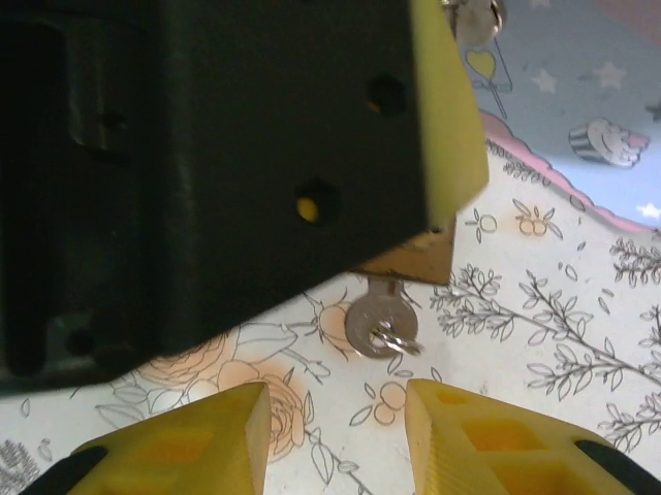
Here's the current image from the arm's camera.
Find which of the pale blue cartoon-printed tin at (578, 83) and the padlock at (418, 258) lies farther from the camera. Tell me briefly.
=> The pale blue cartoon-printed tin is the more distant one.
Find which of the surface at (553, 281) and the surface at (575, 438) lies farther from the camera. Tell me briefly.
=> The surface at (553, 281) is the more distant one.
Find which of the surface at (333, 302) and the surface at (240, 411) lies farther from the camera. Tell me briefly.
=> The surface at (333, 302) is the more distant one.
Find which of the surface at (375, 386) and the surface at (109, 224) lies farther from the camera. Tell me briefly.
=> The surface at (375, 386) is the more distant one.
